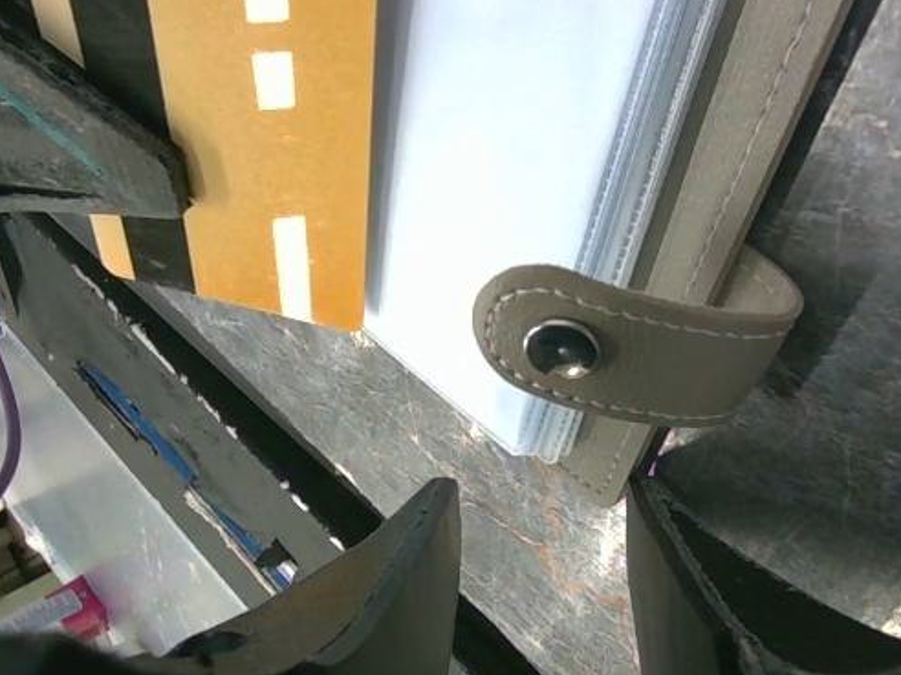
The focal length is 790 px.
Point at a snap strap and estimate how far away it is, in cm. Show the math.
Pixel: (640, 335)
Edge pixels: (484, 356), (789, 332)
Span in the image = √((789 - 484)² + (356 - 332)²) = 306 px
Actual span ≈ 3.9 cm
Distance from the camera = focal length · actual span / span in the image = 790 · 3.9 / 306 = 10.1 cm
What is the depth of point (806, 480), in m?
0.125
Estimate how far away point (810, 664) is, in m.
0.065
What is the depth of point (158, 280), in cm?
16.0
